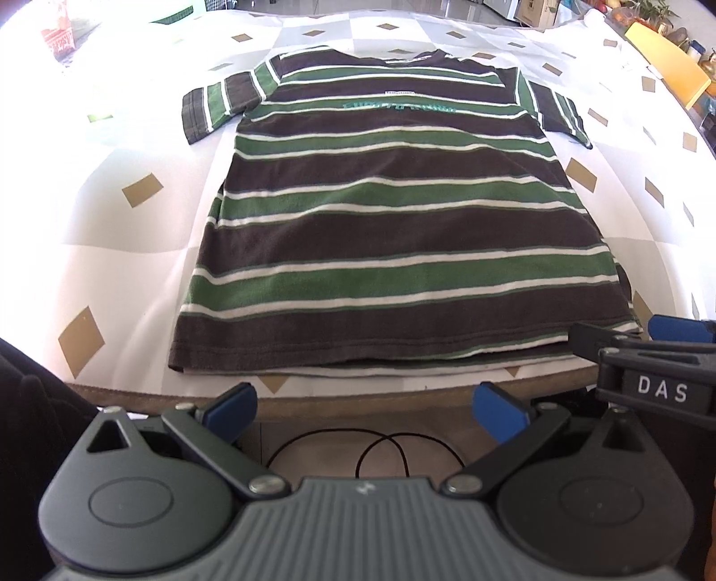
Question: What's farther from the viewpoint: the surface at column 355, row 402 or the surface at column 228, row 214?
Answer: The surface at column 228, row 214.

Question: Distance of the surface at column 279, row 215 relative to the surface at column 355, row 402? Measure in inches.
Answer: About 6.3 inches.

Question: Please tell me the depth of the surface at column 443, row 197 as seen from the camera. Measure in inches.
Answer: About 11.1 inches.

Question: Camera-to-surface at column 358, row 299 range? Measure in inches.
Answer: About 9.4 inches.

Question: Quick sanity check: the surface at column 279, row 215 more than 20 inches out from the camera? Write 1 for yes and 0 for no.
Answer: 0

Question: The surface at column 243, row 337: more than 13 inches from the lens or not? Write 1 for yes and 0 for no.
Answer: 0

Question: If I'm looking through this camera, how far away is the surface at column 453, row 355? Measure in inches.
Answer: About 8.9 inches.

